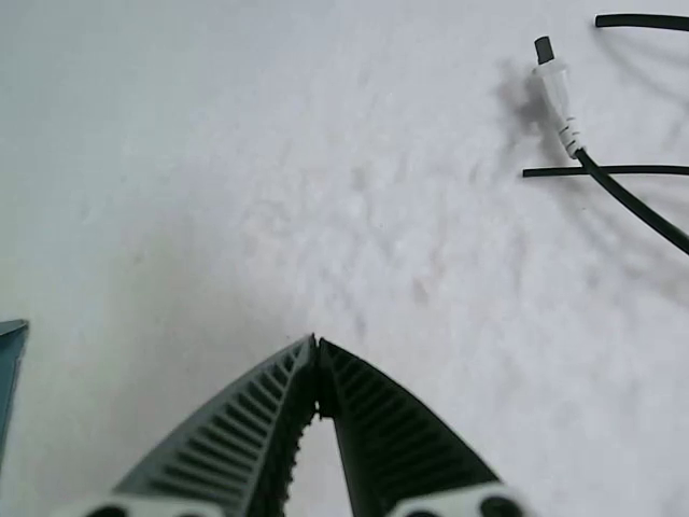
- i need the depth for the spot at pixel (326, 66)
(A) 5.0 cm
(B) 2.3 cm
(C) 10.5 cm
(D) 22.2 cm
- (D)
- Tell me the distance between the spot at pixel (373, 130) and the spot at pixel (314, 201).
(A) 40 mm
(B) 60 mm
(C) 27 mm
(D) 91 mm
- (A)
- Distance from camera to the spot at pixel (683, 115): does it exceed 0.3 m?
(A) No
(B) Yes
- (A)
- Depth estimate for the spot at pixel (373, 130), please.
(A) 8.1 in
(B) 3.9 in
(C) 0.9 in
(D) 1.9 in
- (A)
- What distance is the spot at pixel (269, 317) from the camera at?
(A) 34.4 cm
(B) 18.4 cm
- (B)
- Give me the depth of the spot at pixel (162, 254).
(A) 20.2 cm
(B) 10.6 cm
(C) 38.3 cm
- (A)
